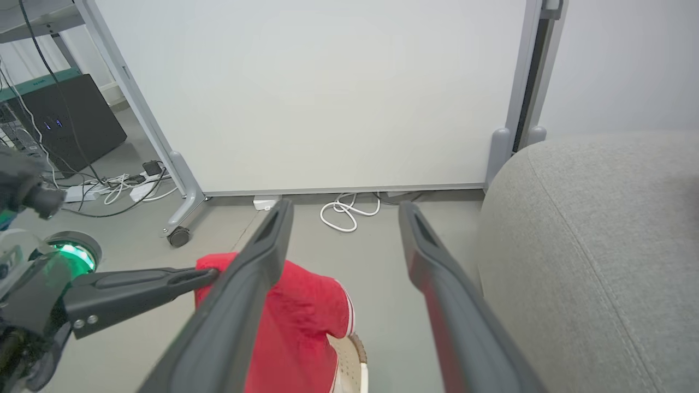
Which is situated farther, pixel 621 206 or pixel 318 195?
pixel 318 195

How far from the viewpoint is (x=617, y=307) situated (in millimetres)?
187

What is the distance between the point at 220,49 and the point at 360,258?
2.021ft

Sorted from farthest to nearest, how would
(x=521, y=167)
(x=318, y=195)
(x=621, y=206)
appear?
1. (x=318, y=195)
2. (x=521, y=167)
3. (x=621, y=206)

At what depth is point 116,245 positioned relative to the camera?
87.5 centimetres

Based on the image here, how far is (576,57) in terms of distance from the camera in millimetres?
522

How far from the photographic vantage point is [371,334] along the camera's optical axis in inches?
20.83

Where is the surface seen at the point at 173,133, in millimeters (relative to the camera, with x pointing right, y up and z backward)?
(-524, 184, -792)

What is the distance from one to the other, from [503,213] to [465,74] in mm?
363

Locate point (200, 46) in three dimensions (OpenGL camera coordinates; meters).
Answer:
(-0.353, 0.355, -0.625)

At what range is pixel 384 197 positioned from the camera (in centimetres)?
86.4

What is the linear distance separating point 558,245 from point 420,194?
604 millimetres

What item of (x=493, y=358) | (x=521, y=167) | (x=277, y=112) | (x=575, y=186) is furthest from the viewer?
(x=277, y=112)

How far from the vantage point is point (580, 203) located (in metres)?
0.267

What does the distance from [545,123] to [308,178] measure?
636 mm

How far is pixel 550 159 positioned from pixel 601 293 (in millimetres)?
200

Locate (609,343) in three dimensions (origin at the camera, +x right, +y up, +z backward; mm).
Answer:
(190, -108, -179)

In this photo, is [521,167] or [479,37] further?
[479,37]

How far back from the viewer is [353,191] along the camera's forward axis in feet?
2.700

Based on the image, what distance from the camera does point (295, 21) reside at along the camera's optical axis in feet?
1.853

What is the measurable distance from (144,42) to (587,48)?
3.284ft

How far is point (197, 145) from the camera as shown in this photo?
806mm

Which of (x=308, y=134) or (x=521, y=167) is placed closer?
(x=521, y=167)
